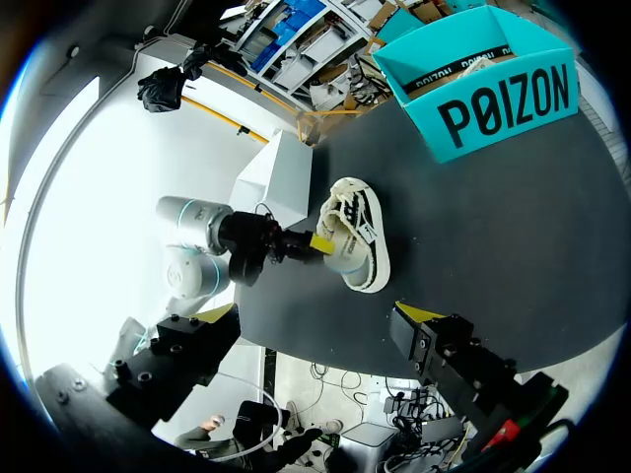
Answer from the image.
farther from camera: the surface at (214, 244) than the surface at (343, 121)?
No
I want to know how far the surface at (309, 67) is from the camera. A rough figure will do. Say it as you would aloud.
One hundred sixty-five centimetres
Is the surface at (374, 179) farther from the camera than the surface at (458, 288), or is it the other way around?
The surface at (374, 179)
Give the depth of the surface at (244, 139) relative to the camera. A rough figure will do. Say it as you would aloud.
One hundred ninety-seven centimetres
